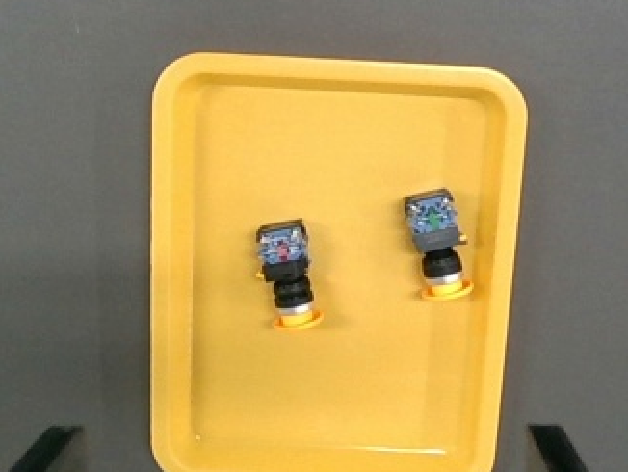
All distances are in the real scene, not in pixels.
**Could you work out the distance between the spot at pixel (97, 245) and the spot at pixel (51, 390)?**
12.8 centimeters

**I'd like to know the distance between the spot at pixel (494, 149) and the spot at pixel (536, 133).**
3.8 centimeters

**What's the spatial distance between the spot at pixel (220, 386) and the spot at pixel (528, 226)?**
27.1 centimeters

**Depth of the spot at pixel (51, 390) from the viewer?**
61.3 centimeters

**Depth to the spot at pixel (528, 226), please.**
56.1 centimeters

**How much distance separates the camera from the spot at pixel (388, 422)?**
60.5 centimeters

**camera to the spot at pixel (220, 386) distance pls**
60.3 centimeters

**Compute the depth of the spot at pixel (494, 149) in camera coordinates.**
53.5 centimeters

